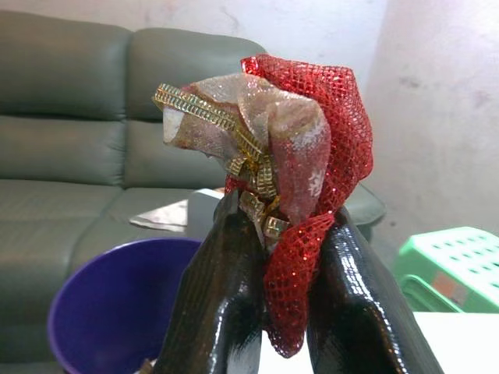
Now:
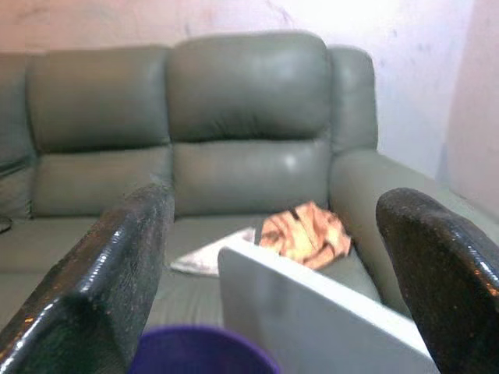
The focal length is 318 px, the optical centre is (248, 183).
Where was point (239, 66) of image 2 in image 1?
[197, 61]
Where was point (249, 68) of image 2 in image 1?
[205, 64]
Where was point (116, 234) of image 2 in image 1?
on the gripper
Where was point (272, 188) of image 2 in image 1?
[216, 167]
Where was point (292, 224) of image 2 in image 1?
hidden
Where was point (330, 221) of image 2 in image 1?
hidden
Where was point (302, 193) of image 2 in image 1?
hidden
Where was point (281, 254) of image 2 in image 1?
hidden
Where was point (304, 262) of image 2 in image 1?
hidden
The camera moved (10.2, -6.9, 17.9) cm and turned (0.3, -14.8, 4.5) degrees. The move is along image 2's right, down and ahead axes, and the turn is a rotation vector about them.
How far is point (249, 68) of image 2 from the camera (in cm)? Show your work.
Match in image 1: (205, 64)
Lens distortion: small
With the camera's turn undone = (205, 64) rotated by (-0.3, 14.8, -4.5) degrees = (278, 67)
Shift in x = 278 − 249 = 29 px
Pixels from centre = 278 − 248 = 30 px
Depth = (focal length × move right − pixels from centre × move ahead) ÷ shift = (318 × 10.2 − 30 × 17.9) ÷ 29 = (3243.6 − 537) ÷ 29 = 2706.6 ÷ 29 = 93.3 cm
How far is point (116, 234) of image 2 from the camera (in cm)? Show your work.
Match in image 1: it moves with the camera, so can't triangulate
Depth by eye ≈ 6.7 cm
